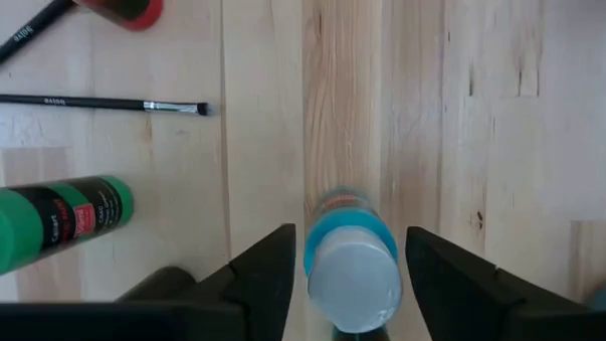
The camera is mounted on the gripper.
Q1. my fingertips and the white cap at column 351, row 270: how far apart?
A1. Roughly 1.9 cm.

